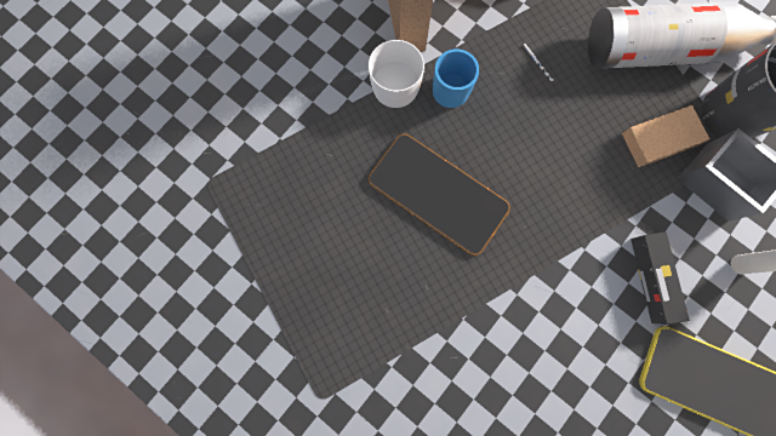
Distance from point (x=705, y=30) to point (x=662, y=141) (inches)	5
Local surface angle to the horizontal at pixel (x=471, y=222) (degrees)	0
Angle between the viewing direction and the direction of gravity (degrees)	11
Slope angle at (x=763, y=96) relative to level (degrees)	89
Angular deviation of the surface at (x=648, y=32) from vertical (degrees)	68
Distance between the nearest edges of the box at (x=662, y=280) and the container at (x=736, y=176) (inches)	3
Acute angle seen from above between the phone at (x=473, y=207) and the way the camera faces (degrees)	54
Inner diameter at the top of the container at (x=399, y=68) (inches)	2
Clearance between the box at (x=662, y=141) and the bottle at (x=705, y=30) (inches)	2
